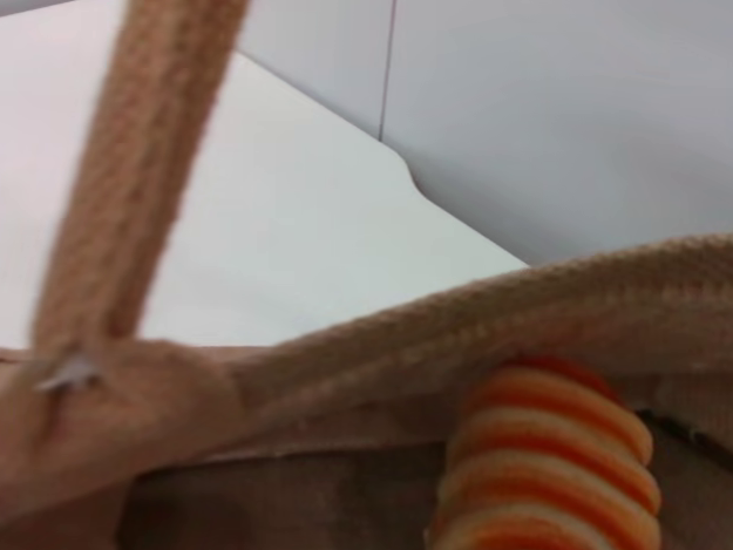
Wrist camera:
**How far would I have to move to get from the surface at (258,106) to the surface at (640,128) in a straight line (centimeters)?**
30.6 centimeters

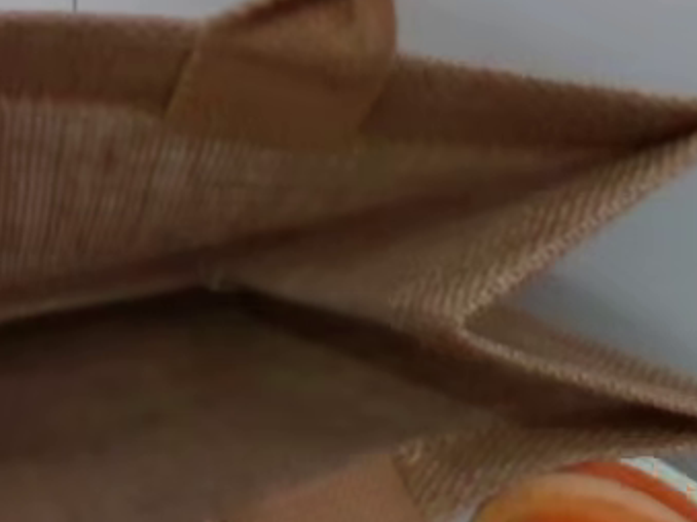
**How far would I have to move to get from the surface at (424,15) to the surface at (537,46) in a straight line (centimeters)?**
4.5 centimeters

